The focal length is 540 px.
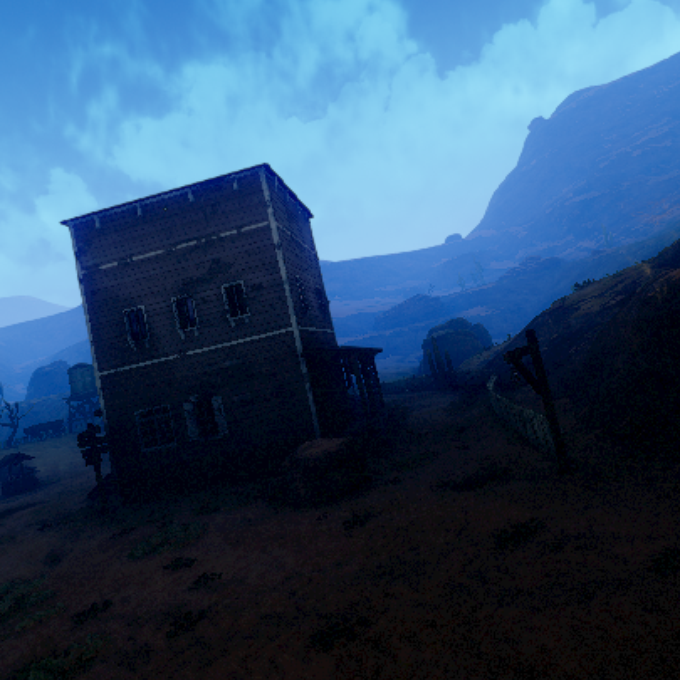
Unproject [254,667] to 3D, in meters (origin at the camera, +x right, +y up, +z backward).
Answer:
(-1.09, -4.12, -7.08)

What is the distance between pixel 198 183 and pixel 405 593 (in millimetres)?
16163

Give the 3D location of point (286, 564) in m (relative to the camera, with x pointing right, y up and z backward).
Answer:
(-1.02, -4.18, -10.36)

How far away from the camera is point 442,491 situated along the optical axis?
41.9 ft

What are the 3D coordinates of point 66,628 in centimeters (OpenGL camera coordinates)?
(-487, -510, -985)

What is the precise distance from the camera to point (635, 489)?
32.0ft

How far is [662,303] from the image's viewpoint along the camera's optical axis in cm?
1353

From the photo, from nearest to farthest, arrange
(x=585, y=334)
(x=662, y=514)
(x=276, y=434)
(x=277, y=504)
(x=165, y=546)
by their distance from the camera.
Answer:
(x=662, y=514) < (x=165, y=546) < (x=277, y=504) < (x=276, y=434) < (x=585, y=334)

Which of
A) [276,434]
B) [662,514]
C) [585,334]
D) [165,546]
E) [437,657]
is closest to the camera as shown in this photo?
[437,657]

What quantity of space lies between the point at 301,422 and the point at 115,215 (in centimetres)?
1071

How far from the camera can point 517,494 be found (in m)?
10.8

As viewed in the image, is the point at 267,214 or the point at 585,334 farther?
the point at 585,334

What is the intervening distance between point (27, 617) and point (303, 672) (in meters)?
7.01

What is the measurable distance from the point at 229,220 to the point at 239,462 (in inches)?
349

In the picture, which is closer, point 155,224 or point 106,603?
point 106,603

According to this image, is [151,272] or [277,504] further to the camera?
[151,272]

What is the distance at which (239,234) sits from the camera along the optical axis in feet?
64.3

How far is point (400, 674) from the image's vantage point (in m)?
6.32

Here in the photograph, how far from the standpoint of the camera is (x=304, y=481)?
1453cm

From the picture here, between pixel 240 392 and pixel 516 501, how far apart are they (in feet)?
37.8

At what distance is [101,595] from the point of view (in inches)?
438

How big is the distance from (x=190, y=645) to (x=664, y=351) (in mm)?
11118

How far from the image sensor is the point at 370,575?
9.06 meters
